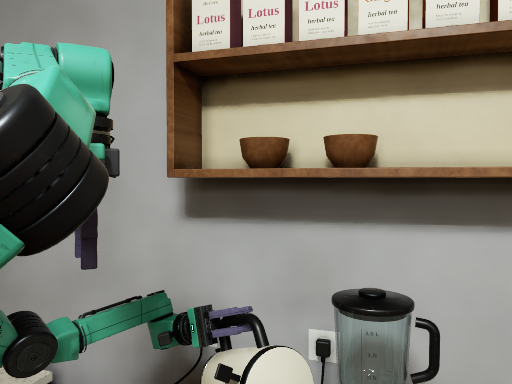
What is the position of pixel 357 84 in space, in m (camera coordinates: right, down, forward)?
(0.242, -0.256, 1.042)

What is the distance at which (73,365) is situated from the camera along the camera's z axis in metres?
1.340

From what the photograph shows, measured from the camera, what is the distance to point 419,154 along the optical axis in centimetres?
100.3

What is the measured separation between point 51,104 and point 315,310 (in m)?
0.913

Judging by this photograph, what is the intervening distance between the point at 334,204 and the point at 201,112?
428mm

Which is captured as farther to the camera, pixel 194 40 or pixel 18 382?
pixel 18 382

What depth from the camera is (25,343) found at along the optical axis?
735 mm

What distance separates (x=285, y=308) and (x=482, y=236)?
0.495 metres

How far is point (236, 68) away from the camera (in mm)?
1083

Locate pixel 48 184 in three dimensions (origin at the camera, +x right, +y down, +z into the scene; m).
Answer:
(-0.127, -0.005, 0.268)

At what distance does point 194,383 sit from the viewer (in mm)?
1211

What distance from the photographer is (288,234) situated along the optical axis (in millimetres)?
1114

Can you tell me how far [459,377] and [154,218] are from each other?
0.860 meters

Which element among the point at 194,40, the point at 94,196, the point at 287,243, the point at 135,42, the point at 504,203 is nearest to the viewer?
the point at 94,196

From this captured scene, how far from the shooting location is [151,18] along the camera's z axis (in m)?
1.222

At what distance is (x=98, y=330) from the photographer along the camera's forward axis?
86.4 cm

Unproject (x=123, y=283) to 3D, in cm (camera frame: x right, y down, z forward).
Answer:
(-38.6, 26.6, 127.5)

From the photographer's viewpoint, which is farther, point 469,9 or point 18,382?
point 18,382

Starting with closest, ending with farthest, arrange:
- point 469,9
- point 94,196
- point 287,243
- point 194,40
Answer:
point 94,196 → point 469,9 → point 194,40 → point 287,243

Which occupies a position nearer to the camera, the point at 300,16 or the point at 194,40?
the point at 300,16

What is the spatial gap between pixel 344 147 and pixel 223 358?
49.5cm

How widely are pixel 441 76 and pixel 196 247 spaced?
29.21 inches

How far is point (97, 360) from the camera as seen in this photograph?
131.2cm
